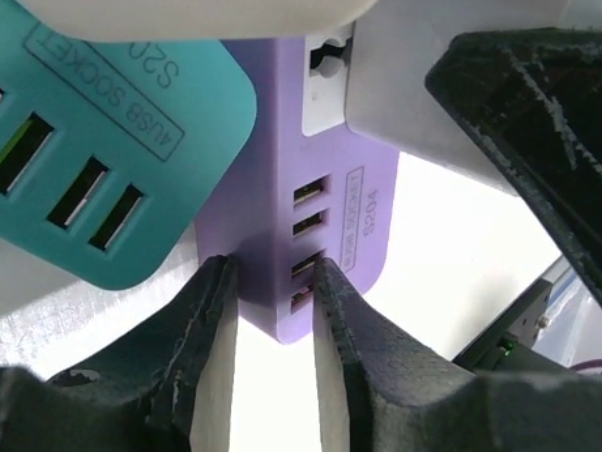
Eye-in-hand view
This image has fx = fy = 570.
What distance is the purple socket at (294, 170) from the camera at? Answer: 12.5 cm.
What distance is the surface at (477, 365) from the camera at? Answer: 39.2 cm.
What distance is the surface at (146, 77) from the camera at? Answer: 8.9 cm.
